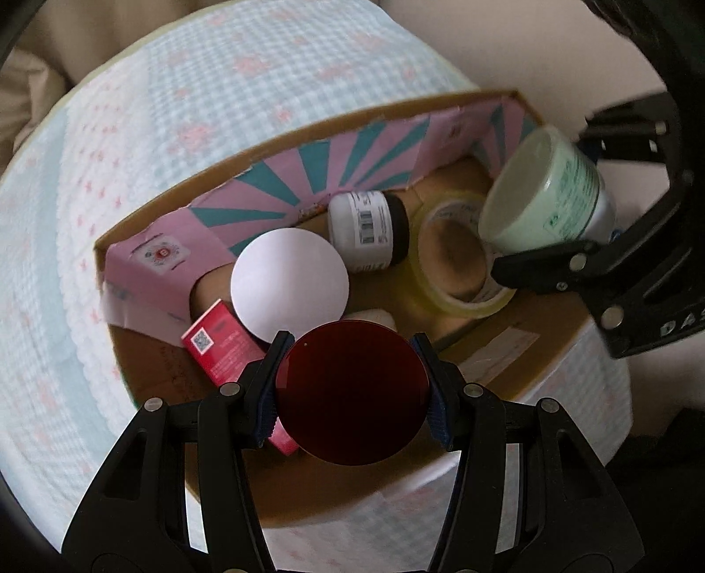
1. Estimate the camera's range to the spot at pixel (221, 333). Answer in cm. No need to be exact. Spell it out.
fourteen centimetres
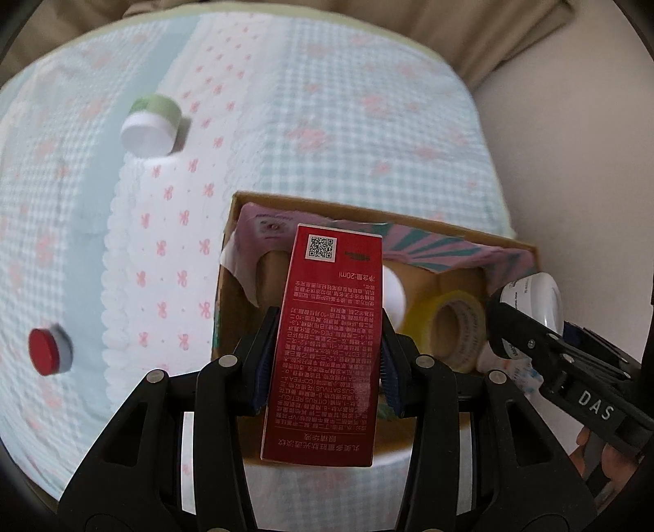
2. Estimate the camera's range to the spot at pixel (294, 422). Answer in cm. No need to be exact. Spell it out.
seven centimetres
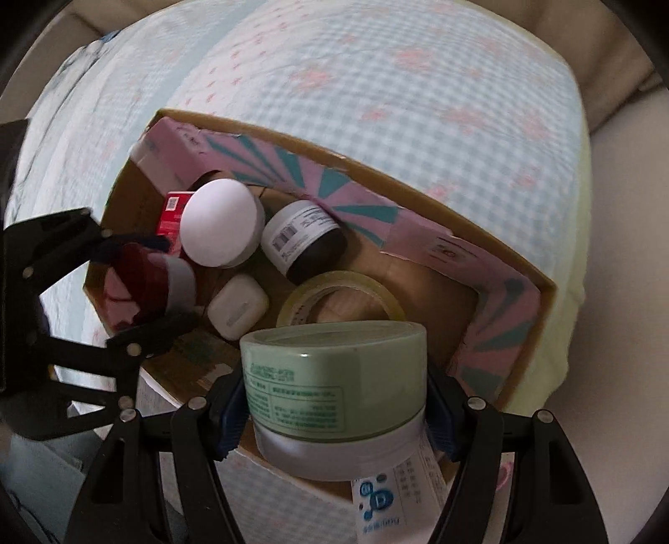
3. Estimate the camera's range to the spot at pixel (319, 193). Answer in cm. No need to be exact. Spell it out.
seventeen centimetres
